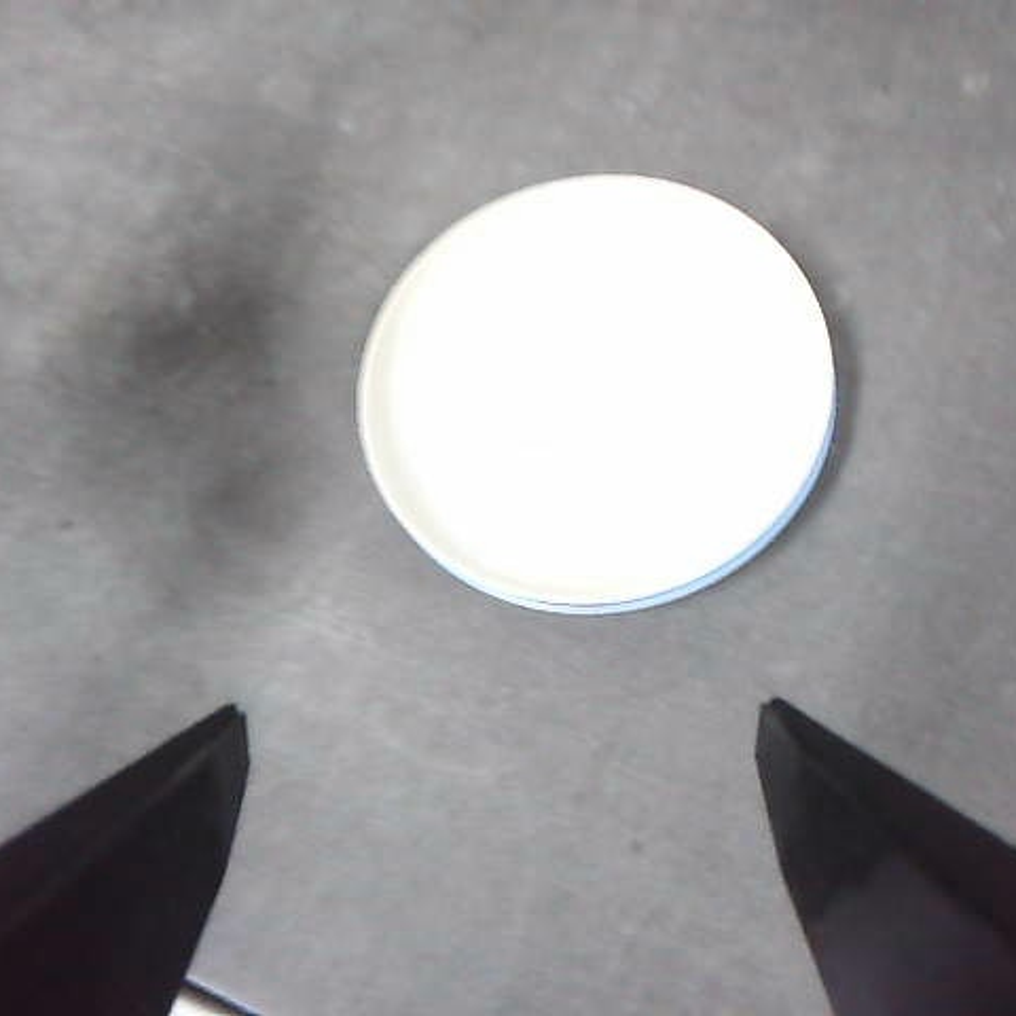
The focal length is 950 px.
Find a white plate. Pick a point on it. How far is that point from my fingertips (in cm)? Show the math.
Where the fingertips would meet: pixel (509, 734), depth: about 12.3 cm
White plate: pixel (595, 390), depth: about 43.5 cm
Ahead = object depth - fingertip depth = 43.5 - 12.3 = 31.2 cm
Right of the fingertips: about 4.2 cm
Down from the fingertips: about -8.2 cm
Total distance = sqrt(ahead^2 + right^2 + down^2) = sqrt(31.2^2 + 4.2^2 + (-8.2)^2) = 32.5 cm
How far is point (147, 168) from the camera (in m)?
0.558
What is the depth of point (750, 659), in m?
0.382
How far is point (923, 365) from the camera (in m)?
0.416
